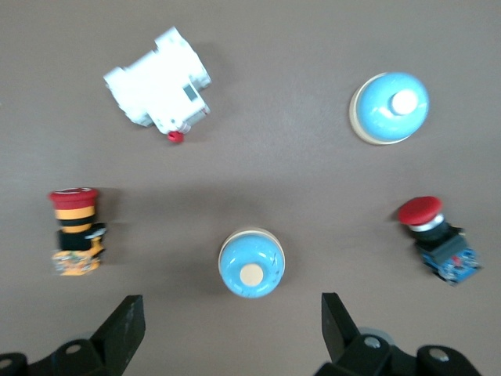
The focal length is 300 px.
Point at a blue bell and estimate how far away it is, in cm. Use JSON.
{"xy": [252, 264], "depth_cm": 26.4}
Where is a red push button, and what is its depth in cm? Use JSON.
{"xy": [437, 233], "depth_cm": 26.6}
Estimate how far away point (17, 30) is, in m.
0.280
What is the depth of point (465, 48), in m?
0.281
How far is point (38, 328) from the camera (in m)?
0.307
